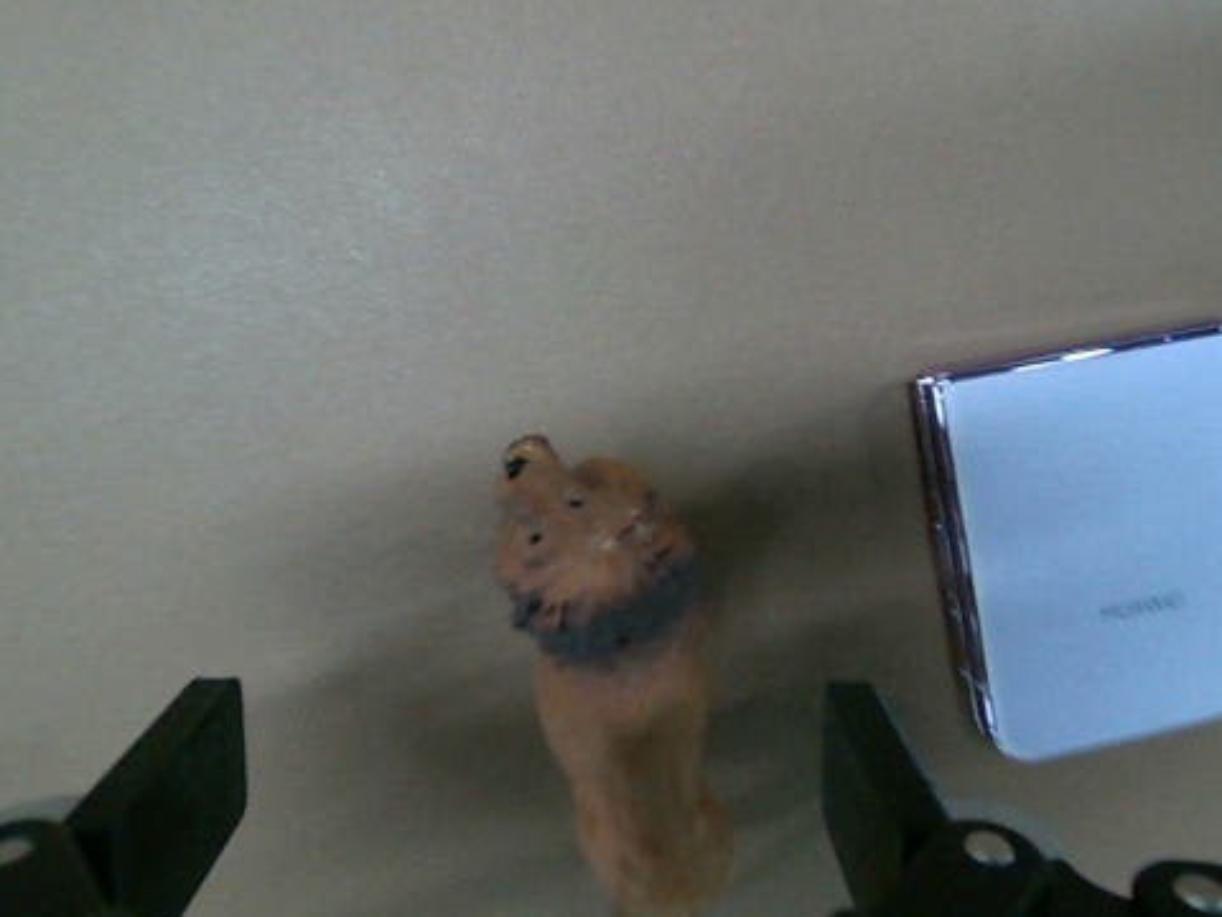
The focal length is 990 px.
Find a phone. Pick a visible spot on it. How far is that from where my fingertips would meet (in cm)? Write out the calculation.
Where the fingertips would meet: pixel (536, 705), depth ≈ 16.4 cm
Phone: pixel (1095, 475), depth ≈ 19.6 cm
Ahead = object depth - fingertip depth = 19.6 - 16.4 = 3.2 cm
Right of the fingertips ≈ 11.0 cm
Down from the fingertips ≈ -3.4 cm
Distance = √(ahead² + right² + down²) = √(3.2² + 11.0² + (-3.4)²) = 11.9 cm
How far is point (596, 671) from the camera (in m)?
0.162
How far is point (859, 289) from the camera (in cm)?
21.6
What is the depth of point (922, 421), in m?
0.207
